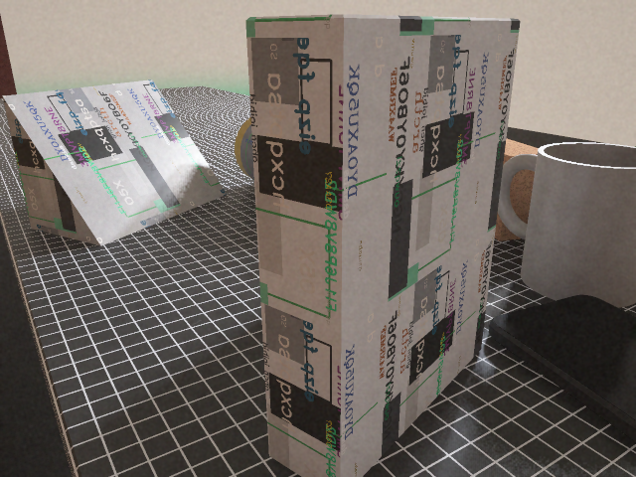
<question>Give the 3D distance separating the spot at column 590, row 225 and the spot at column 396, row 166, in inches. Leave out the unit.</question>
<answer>7</answer>
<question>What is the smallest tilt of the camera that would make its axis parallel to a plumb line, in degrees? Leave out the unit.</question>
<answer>69</answer>
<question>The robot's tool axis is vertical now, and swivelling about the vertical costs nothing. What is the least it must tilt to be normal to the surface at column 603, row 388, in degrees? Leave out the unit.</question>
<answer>0</answer>
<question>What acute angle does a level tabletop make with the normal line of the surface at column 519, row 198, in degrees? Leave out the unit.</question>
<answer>0</answer>
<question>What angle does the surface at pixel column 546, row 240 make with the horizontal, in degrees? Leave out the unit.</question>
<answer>90</answer>
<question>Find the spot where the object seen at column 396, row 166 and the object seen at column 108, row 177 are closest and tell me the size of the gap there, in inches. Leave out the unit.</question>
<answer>9</answer>
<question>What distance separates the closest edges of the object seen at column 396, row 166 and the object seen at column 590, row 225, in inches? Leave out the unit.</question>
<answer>3</answer>
